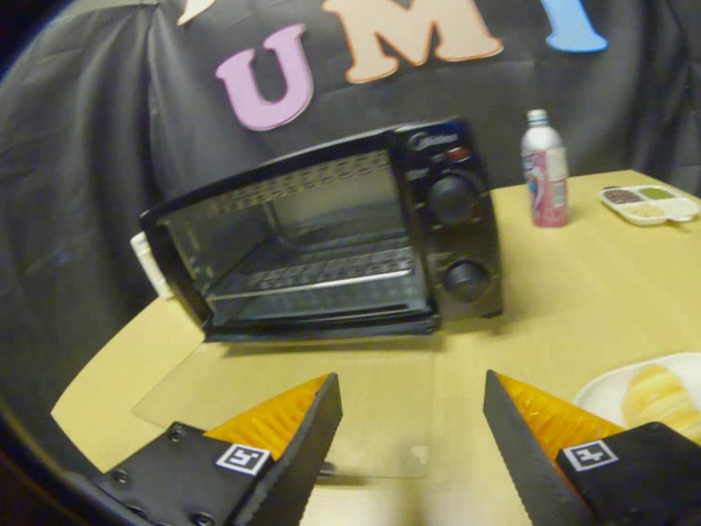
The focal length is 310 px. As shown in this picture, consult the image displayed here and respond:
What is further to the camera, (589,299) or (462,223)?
(589,299)

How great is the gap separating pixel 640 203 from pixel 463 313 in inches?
14.73

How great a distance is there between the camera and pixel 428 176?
19.1 cm

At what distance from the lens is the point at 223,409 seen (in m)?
0.262

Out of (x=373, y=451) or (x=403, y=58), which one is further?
(x=403, y=58)

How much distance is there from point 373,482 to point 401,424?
0.057 meters

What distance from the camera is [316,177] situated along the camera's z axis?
227 millimetres

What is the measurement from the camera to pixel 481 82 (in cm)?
50.3

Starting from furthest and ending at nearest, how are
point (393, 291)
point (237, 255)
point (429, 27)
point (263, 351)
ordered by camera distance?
point (429, 27) > point (237, 255) > point (263, 351) > point (393, 291)

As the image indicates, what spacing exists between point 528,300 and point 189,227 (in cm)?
36.9

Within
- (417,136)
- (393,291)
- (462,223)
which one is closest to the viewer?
(417,136)

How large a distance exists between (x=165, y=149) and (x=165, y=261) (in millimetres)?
785

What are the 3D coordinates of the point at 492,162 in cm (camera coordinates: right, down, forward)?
(29.7, -25.2, 59.3)

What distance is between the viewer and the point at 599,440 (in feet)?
0.178

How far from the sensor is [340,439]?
203 mm

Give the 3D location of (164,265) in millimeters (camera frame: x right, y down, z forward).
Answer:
(-208, 5, 303)

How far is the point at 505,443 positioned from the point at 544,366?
136 millimetres

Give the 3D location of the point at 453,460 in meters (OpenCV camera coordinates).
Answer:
(0.057, 0.147, 0.156)

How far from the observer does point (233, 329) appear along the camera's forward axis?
1.099 ft

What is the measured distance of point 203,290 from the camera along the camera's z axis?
0.330m

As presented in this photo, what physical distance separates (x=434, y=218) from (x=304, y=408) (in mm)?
157

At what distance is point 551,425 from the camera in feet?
0.253
